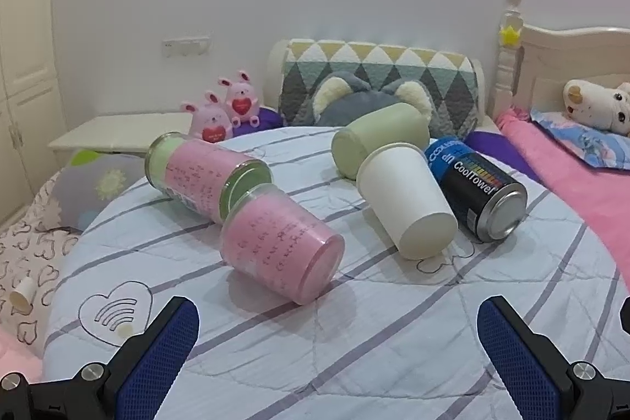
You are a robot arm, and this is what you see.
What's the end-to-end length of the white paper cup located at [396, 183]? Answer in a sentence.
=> I'd guess 104 millimetres.
